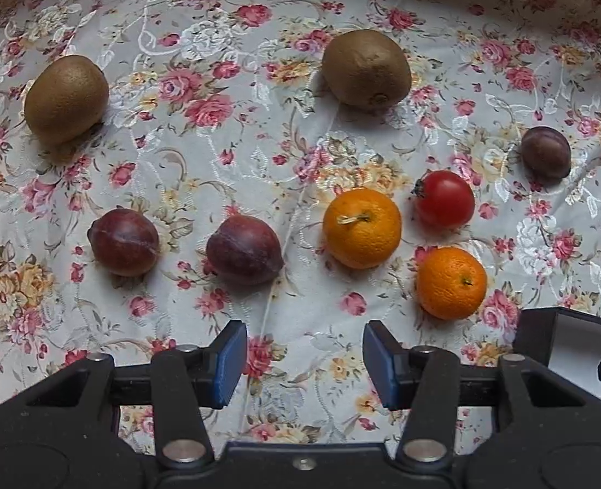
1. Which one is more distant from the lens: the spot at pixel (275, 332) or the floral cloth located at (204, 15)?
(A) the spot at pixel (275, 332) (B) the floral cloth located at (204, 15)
B
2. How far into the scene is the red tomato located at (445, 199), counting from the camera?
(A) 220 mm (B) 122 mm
A
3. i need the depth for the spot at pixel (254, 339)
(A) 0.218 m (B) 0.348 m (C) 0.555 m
A
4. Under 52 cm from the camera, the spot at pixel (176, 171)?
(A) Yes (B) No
A
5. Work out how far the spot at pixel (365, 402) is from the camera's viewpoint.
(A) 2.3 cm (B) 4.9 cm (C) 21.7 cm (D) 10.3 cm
C
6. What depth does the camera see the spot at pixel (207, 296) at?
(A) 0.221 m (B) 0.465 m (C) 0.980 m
A
